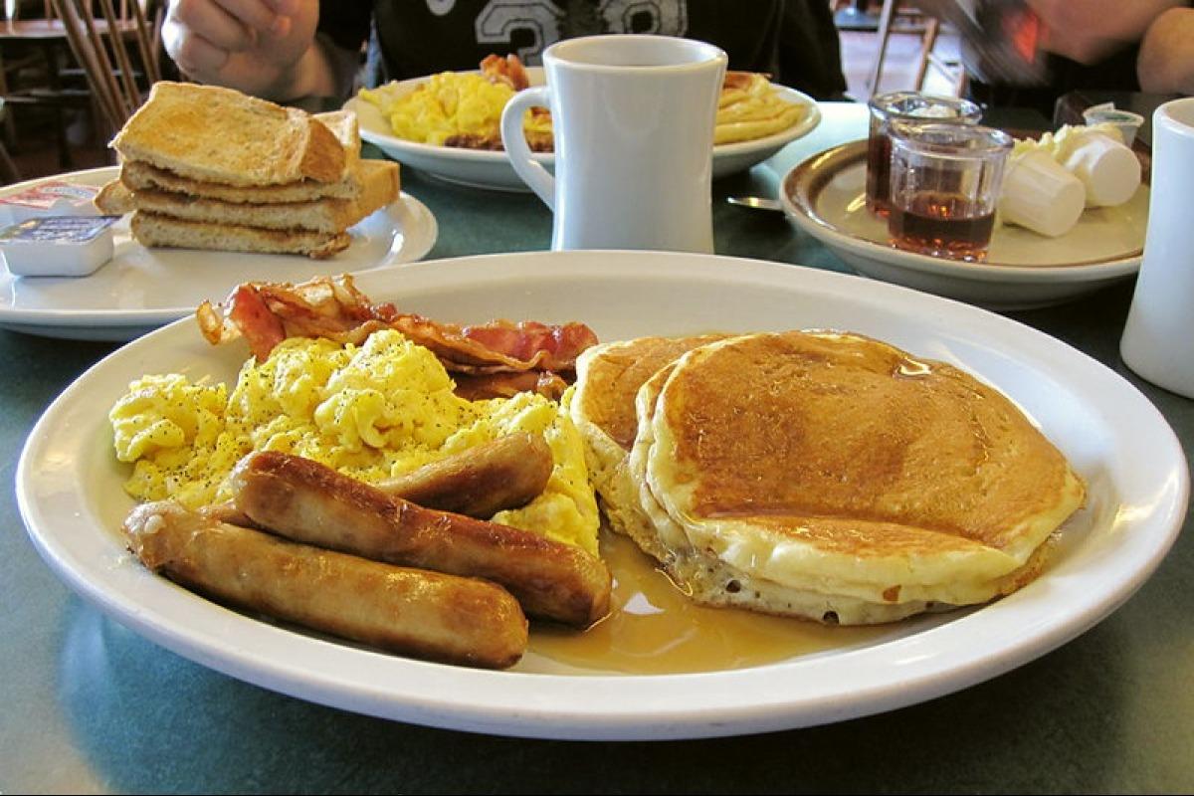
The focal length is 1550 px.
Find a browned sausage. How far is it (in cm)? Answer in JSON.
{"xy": [332, 587], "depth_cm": 38.0}
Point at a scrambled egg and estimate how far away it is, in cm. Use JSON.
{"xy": [341, 427], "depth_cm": 45.1}
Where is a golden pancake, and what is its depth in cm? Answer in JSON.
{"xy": [842, 479], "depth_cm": 42.4}
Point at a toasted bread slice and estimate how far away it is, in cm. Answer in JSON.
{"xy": [276, 213], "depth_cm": 67.2}
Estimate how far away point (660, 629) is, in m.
0.41
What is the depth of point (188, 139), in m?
0.69
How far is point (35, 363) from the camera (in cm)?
55.0
